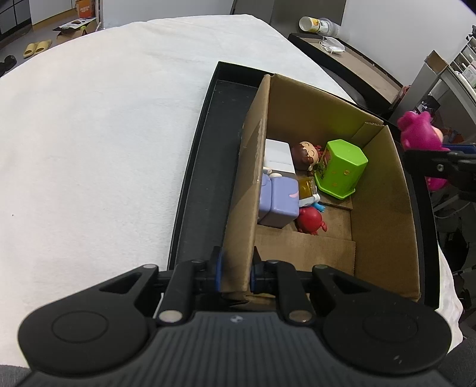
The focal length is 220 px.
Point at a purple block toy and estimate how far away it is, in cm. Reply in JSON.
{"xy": [285, 190], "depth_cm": 19.5}
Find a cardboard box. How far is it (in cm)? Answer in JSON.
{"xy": [369, 241], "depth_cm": 20.3}
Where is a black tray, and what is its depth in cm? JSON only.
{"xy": [208, 180], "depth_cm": 23.3}
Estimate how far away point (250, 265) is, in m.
0.110
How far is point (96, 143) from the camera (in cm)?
22.4
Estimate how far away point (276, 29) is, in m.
0.592
